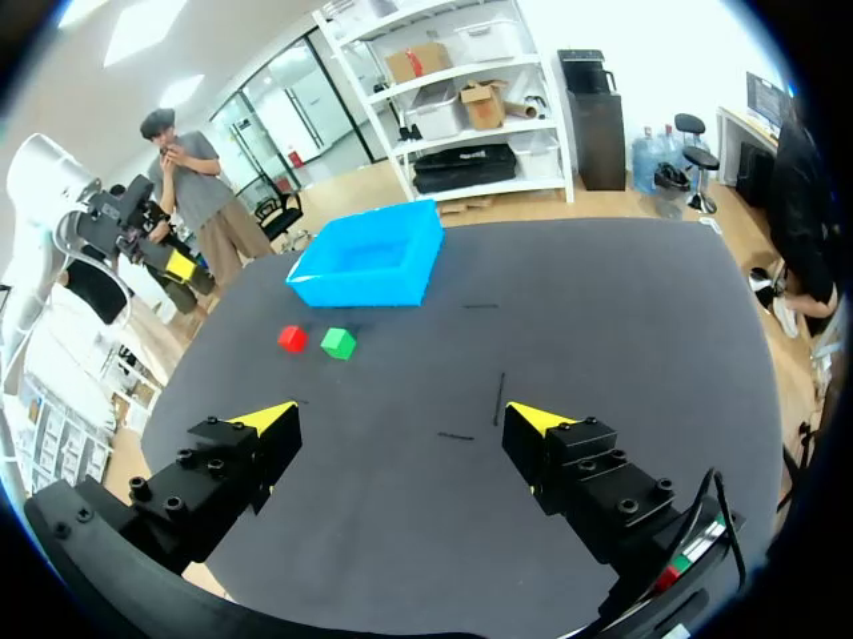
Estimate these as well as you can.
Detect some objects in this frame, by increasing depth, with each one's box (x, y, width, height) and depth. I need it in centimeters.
1. green cube: [321, 327, 36, 34]; 35.9 cm
2. red cube: [277, 326, 31, 27]; 40.7 cm
3. blue plastic bin: [285, 200, 159, 108]; 49.3 cm
4. cardboard box: [460, 80, 46, 50]; 120.2 cm
5. white metal shelf: [392, 116, 164, 41]; 124.7 cm
6. clear plastic storage box: [407, 80, 61, 60]; 128.8 cm
7. white metal shelf: [417, 177, 149, 24]; 157.7 cm
8. black bag: [413, 144, 103, 49]; 169.5 cm
9. black office chair: [255, 193, 56, 59]; 244.8 cm

